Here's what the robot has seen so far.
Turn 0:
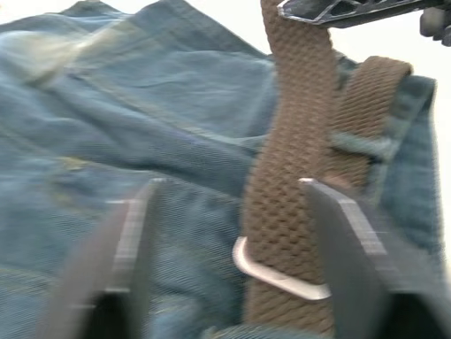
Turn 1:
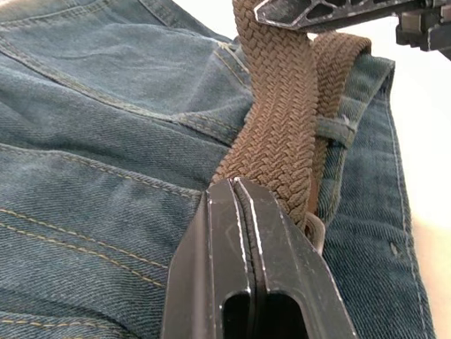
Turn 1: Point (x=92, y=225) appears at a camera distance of 0.127 metres.
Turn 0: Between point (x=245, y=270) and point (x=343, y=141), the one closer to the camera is point (x=245, y=270).
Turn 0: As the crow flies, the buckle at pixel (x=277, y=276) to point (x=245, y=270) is 0.013 metres.
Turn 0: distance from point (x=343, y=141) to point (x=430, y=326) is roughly 0.168 metres
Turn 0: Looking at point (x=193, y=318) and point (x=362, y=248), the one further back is point (x=193, y=318).
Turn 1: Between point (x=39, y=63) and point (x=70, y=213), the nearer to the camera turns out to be point (x=70, y=213).
